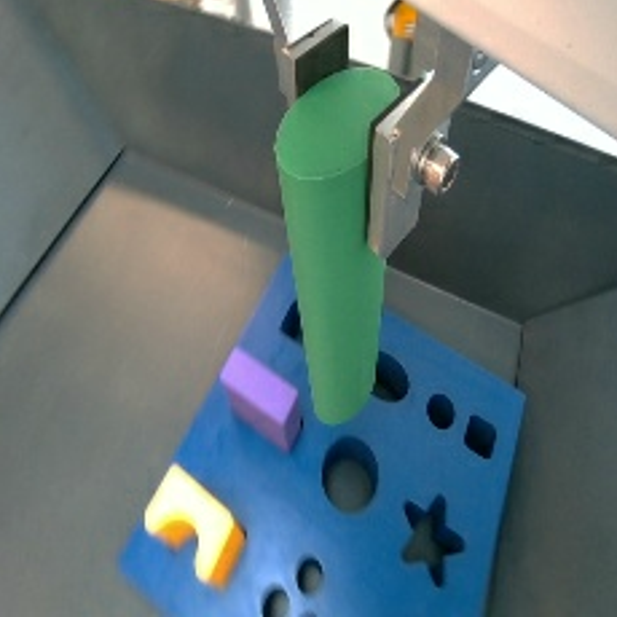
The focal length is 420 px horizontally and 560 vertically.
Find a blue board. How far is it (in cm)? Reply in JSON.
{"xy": [438, 460], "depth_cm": 31.9}
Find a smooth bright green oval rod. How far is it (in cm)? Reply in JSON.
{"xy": [323, 140], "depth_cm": 12.4}
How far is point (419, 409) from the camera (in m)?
0.336
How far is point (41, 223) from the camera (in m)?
0.447
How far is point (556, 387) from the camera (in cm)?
36.3
